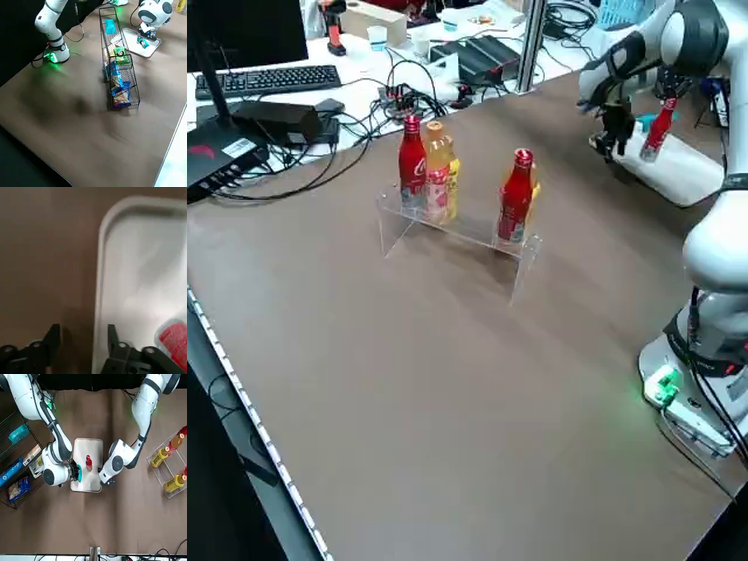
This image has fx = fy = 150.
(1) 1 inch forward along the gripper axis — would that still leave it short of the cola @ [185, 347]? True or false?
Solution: False.
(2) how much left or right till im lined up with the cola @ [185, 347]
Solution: Probably 4.4 inches right.
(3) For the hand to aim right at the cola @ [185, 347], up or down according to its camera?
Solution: It has to go down to point at the cola @ [185, 347].
